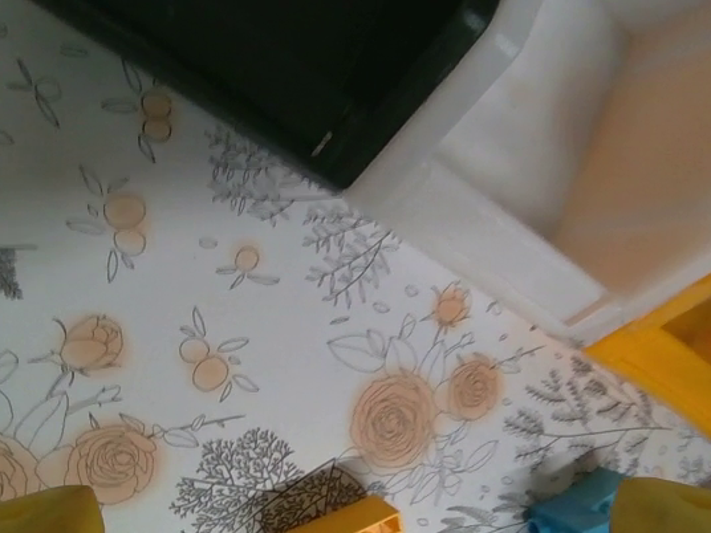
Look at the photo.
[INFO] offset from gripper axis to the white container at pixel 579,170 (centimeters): right 11 and up 3
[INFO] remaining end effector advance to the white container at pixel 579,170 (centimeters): 19
